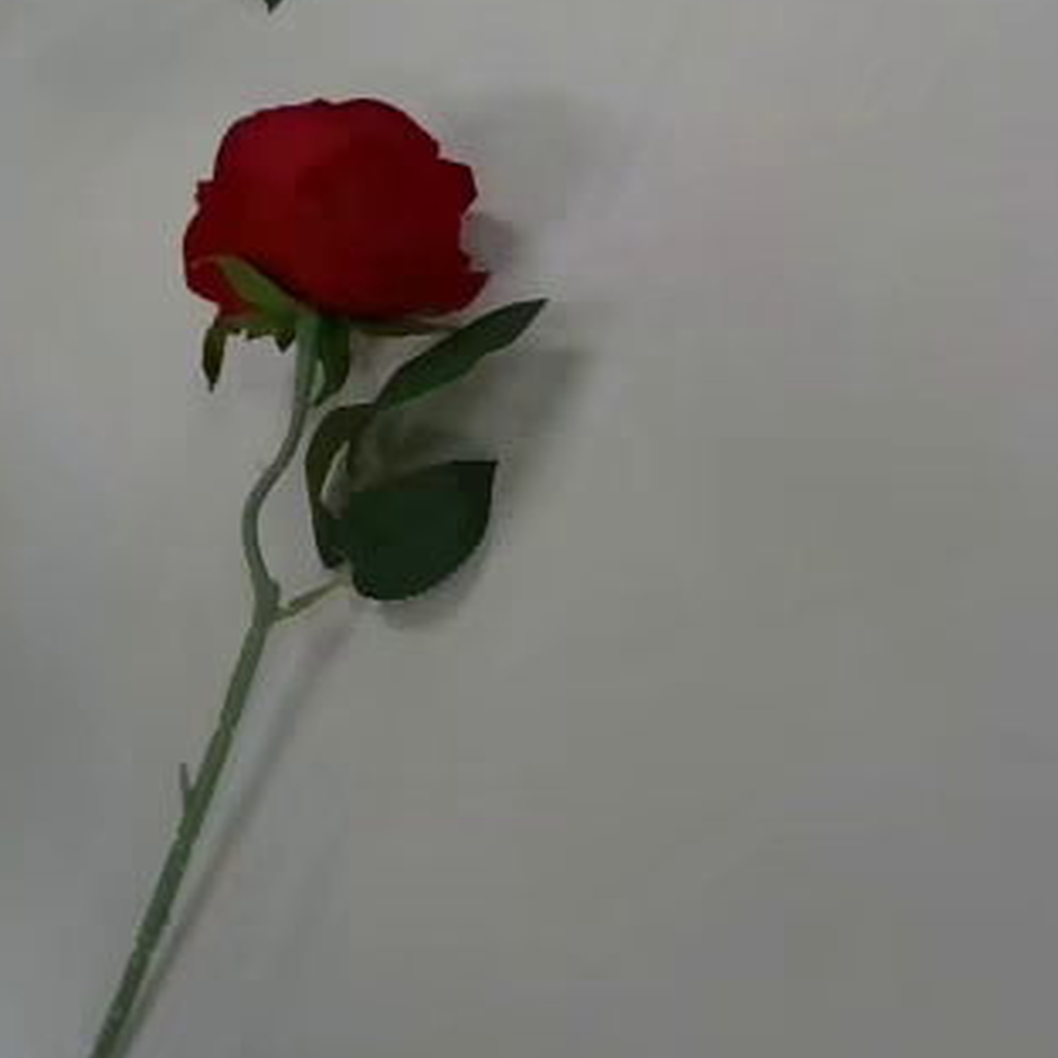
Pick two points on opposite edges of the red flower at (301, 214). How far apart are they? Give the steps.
Real size ≈ 8.0 cm
Edge pixels: (192, 221), (470, 204)
Size in pixels = √((470 - 192)² + (221 - 204)²) = 279 px
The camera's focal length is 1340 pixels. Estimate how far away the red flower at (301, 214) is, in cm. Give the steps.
Depth = focal length · real size / size in pixels = 1340 · 8.0 / 279 = 38.4 cm
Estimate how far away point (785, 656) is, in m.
0.310
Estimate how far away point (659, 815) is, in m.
0.313
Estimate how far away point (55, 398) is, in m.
0.523
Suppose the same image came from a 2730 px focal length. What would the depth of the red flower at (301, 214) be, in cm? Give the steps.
Depth = focal length · real size / size in pixels = 2730 · 8.0 / 279 = 78.3 cm
